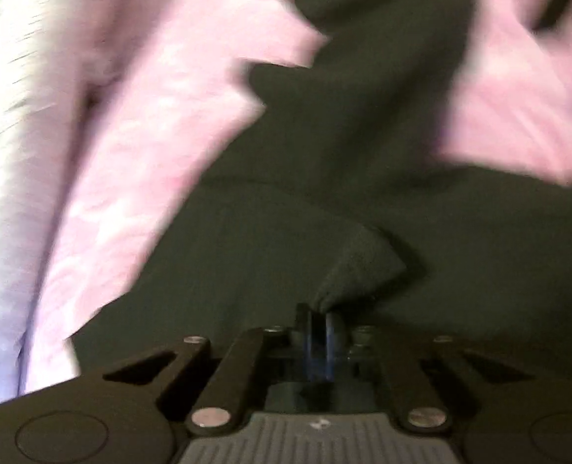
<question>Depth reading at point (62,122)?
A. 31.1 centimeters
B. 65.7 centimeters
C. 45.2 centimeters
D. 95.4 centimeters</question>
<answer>C. 45.2 centimeters</answer>
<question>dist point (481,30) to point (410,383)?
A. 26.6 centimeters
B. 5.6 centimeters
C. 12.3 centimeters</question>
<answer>A. 26.6 centimeters</answer>
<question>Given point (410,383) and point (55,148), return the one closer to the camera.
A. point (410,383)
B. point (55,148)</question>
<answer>A. point (410,383)</answer>
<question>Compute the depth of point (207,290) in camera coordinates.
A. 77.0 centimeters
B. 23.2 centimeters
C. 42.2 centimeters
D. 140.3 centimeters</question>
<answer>B. 23.2 centimeters</answer>
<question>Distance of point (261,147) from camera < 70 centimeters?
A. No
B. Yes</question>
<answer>B. Yes</answer>
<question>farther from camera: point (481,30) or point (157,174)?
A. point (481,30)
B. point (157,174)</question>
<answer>B. point (157,174)</answer>
